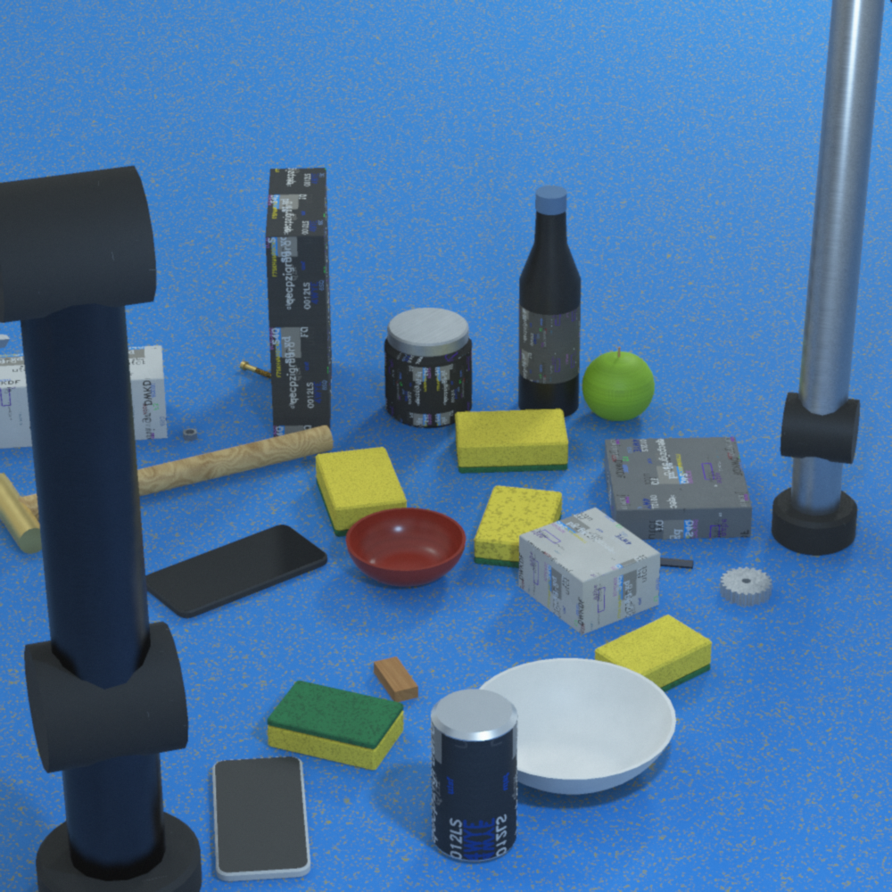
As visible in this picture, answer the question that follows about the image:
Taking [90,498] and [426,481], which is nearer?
[90,498]

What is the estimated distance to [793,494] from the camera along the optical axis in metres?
2.62

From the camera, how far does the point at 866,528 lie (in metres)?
2.66

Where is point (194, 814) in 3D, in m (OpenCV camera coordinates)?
(-0.199, 0.292, 2.292)

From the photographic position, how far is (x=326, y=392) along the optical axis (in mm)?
2786

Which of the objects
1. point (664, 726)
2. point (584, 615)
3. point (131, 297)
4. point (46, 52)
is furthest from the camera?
point (46, 52)

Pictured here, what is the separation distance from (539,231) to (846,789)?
0.69 meters

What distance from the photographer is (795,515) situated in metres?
2.61

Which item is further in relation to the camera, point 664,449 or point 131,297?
point 664,449

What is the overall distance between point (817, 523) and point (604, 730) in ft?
1.13

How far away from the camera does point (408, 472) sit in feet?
9.04

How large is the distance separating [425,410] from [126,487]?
32.23 inches

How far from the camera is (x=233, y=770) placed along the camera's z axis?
2.33m

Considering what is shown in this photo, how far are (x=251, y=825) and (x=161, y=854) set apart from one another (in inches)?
4.08

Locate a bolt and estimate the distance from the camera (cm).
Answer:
(254,369), 292.1 cm

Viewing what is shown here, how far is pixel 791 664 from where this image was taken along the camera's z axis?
2.47 m

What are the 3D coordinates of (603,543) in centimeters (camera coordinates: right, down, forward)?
(13.8, 8.5, 253.6)

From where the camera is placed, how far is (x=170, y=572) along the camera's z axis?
8.490 ft

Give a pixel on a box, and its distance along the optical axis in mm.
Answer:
[678,488], 2661 mm
